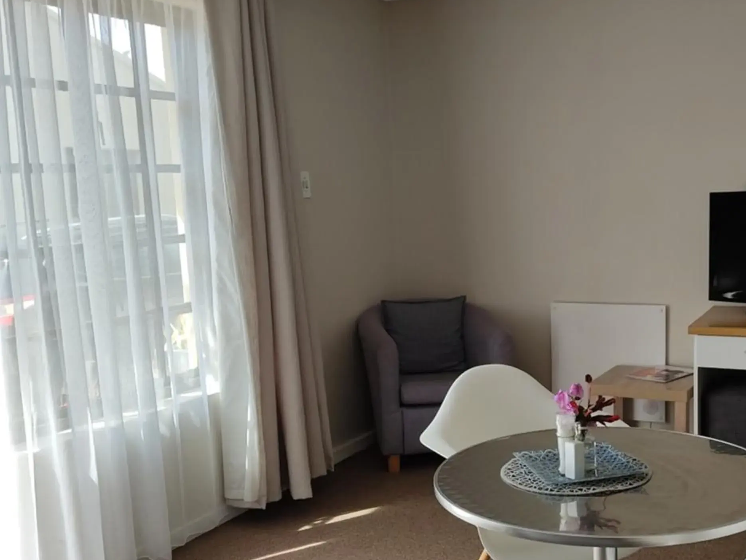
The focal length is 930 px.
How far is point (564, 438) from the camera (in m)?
2.225
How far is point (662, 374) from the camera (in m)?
4.496
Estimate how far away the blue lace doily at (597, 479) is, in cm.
225.4
